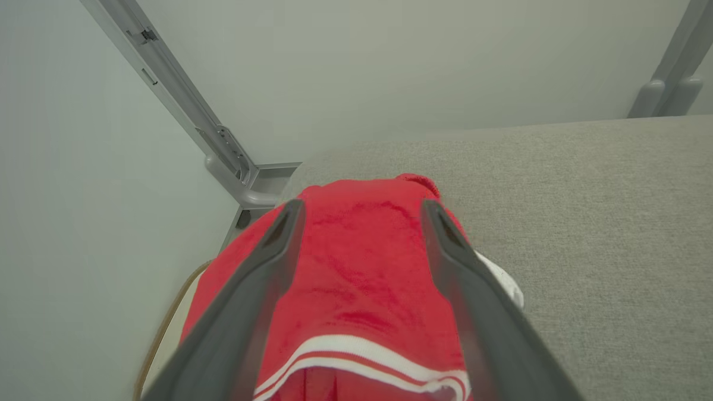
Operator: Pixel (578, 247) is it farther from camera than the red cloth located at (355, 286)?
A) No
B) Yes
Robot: B)
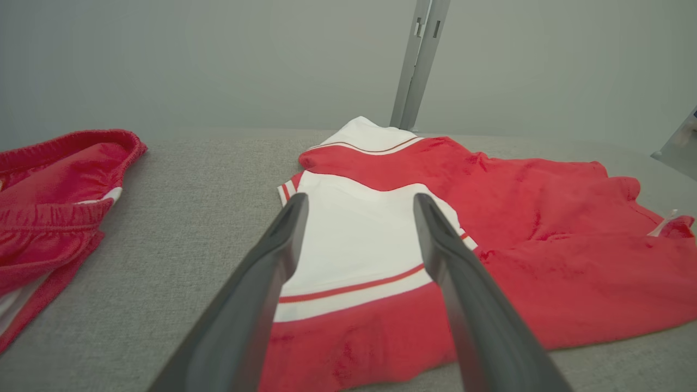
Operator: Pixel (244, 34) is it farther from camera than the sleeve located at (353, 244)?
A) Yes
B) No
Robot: A)
